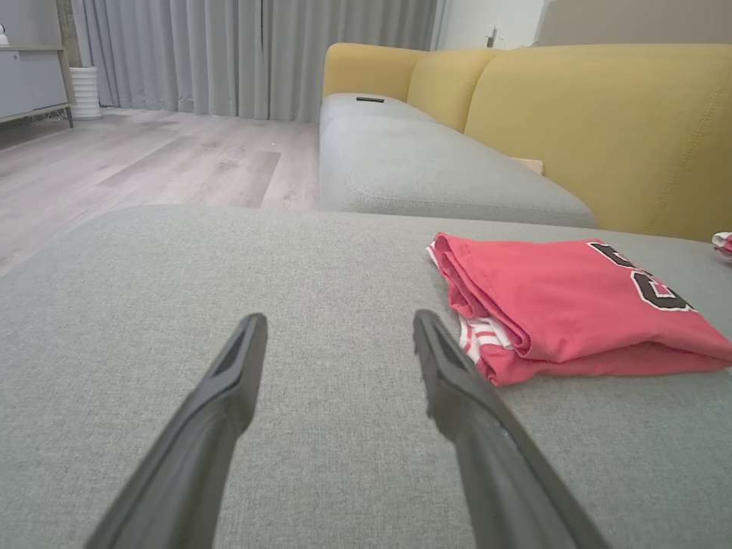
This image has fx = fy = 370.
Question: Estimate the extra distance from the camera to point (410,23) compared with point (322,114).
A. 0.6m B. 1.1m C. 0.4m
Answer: B

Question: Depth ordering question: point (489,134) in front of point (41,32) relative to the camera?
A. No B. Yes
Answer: B

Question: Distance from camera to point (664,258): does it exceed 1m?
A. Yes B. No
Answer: B

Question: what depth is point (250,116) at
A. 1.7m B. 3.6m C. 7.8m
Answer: B

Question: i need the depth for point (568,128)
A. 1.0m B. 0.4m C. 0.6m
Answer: A

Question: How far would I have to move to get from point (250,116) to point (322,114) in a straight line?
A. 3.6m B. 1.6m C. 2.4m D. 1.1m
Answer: B

